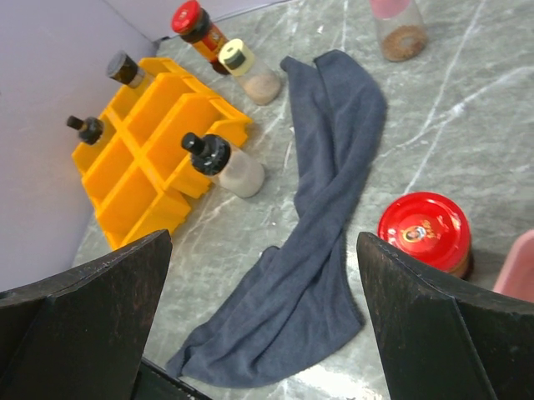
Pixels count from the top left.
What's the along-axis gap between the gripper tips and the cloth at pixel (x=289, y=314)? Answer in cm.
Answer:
Approx. 7.1 cm.
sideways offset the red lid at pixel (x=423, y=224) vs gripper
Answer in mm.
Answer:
119 mm to the right, approximately.
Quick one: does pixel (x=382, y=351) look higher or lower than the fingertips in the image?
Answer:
In the image, pixel (x=382, y=351) appears lower than the fingertips.
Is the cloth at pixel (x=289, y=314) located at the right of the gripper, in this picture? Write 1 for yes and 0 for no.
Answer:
1
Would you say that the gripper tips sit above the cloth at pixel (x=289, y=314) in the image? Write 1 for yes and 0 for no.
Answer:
1.
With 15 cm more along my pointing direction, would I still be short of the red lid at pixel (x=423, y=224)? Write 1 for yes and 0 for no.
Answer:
0
